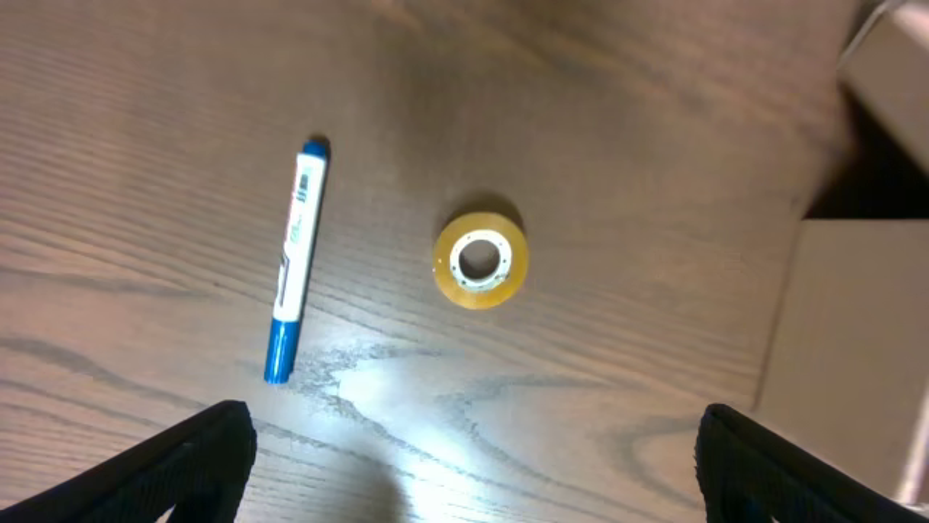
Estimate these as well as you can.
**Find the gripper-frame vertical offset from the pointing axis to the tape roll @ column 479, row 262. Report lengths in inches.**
2.1in down

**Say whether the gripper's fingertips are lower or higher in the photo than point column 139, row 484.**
higher

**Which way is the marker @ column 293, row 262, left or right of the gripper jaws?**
left

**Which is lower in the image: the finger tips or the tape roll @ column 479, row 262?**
the finger tips

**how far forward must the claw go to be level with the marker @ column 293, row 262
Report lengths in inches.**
roughly 6.4in

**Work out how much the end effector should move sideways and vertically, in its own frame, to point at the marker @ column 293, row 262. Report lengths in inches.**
3.8in left, 1.7in down

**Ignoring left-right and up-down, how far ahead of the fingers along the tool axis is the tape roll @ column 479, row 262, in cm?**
roughly 18.6cm

